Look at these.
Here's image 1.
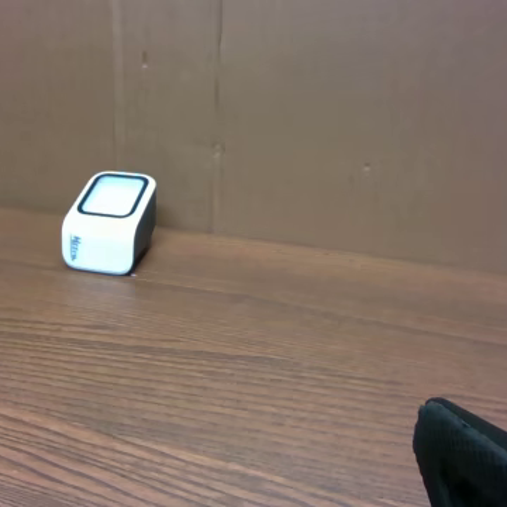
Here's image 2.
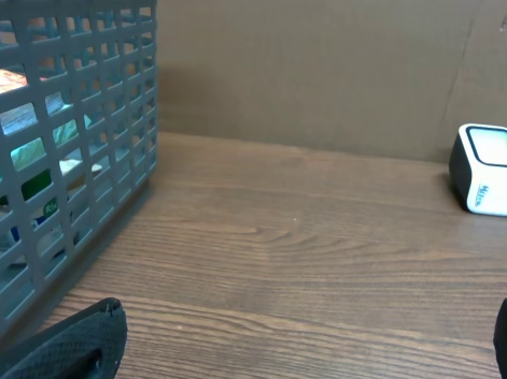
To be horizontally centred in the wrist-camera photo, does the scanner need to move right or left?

left

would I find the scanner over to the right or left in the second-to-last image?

left

